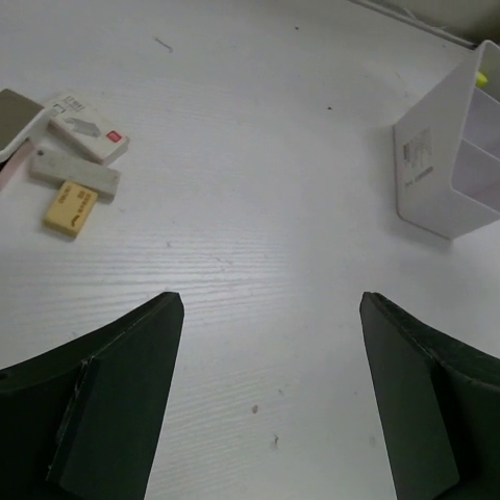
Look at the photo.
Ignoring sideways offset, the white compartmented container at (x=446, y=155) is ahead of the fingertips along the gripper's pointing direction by 9.8 inches.
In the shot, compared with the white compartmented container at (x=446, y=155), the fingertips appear lower.
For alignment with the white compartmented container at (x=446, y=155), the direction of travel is right.
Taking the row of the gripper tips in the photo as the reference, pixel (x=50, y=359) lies below it.
